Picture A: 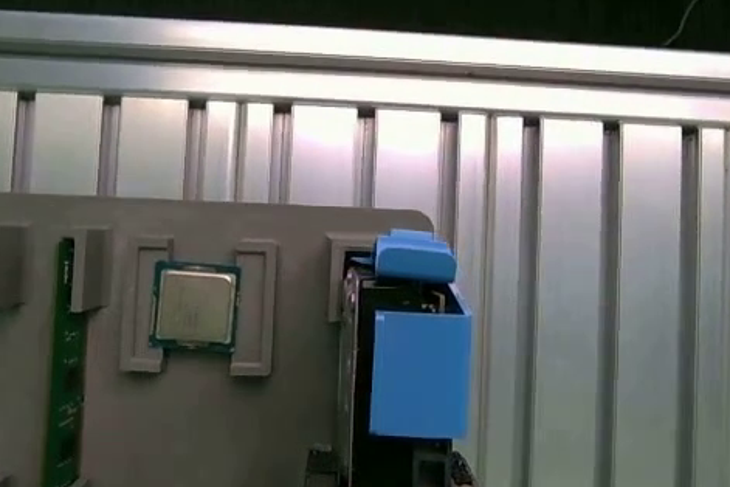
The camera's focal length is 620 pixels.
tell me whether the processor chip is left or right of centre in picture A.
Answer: left
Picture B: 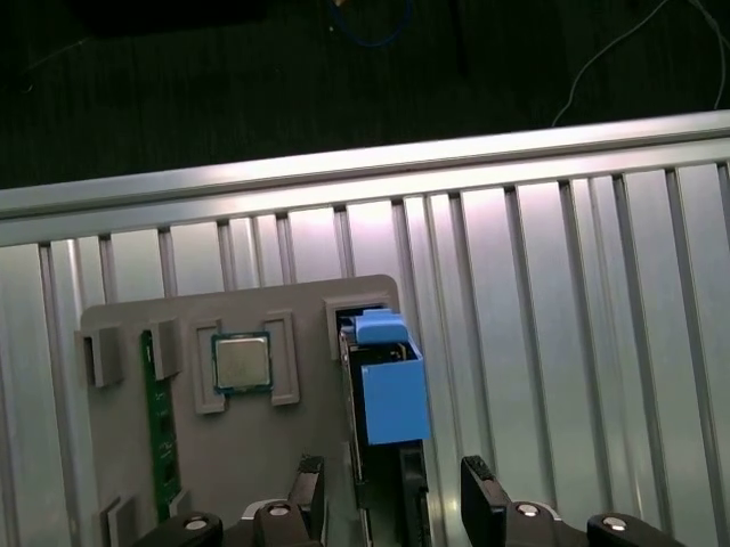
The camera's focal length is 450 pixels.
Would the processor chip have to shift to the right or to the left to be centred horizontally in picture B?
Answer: right
